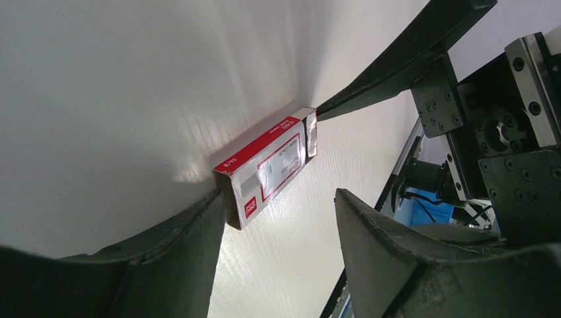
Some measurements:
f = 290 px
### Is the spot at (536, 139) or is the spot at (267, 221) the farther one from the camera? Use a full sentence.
Between the spot at (536, 139) and the spot at (267, 221), the one lying at greater depth is the spot at (267, 221).

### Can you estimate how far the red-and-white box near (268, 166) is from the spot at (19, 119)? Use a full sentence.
The segment joining the spot at (19, 119) and the red-and-white box near (268, 166) has a length of 10.7 cm.

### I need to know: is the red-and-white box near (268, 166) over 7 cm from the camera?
Yes.

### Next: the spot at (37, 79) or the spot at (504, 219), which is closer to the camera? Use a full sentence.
Between the spot at (37, 79) and the spot at (504, 219), the one that comes first in depth is the spot at (37, 79).

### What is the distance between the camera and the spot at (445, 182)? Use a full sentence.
The spot at (445, 182) is at a depth of 56.5 cm.

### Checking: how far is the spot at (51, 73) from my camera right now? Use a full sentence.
Measured from the camera, the spot at (51, 73) is 8.1 cm away.

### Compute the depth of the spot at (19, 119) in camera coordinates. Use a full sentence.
The photo places the spot at (19, 119) at a depth of 7.8 cm.

